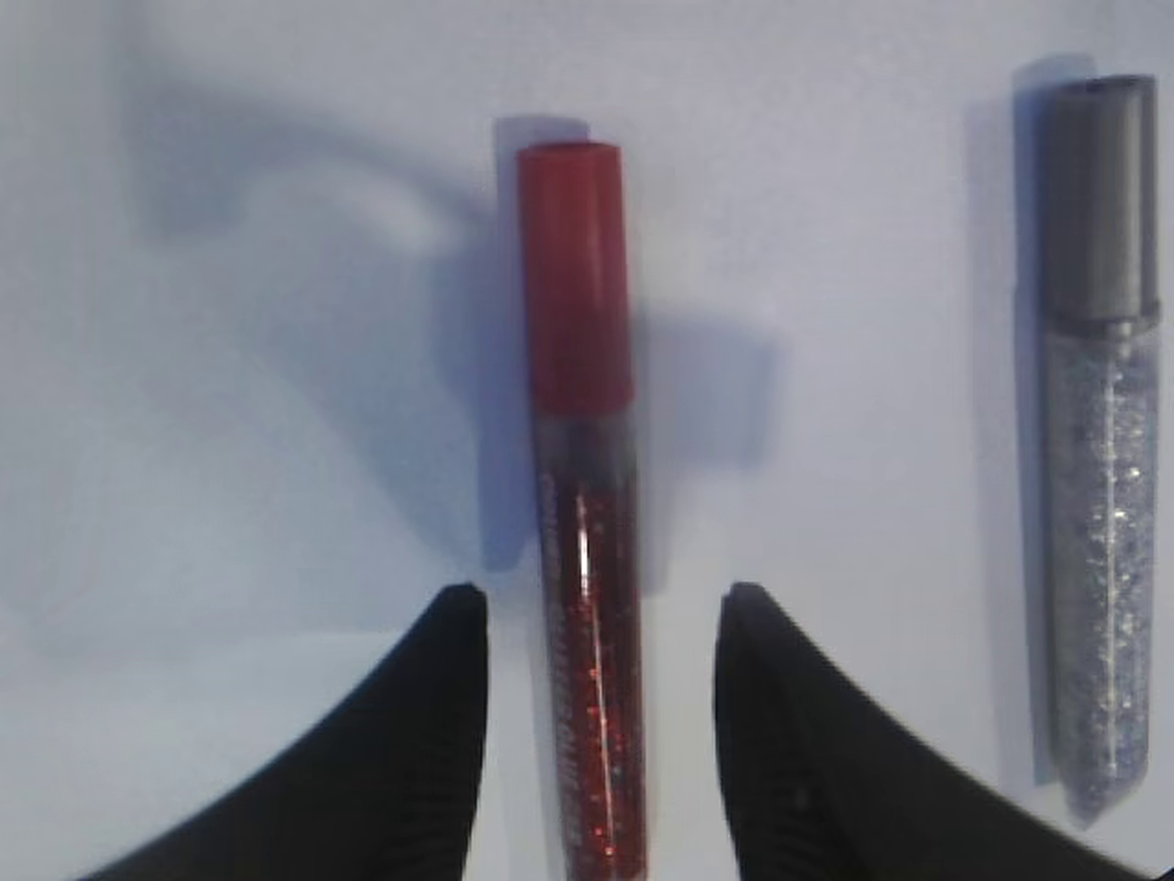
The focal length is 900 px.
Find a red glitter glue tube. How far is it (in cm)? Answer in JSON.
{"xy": [587, 551], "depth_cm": 12.1}
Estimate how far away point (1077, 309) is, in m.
0.123
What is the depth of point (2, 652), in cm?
12.5
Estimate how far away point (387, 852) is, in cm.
6.8
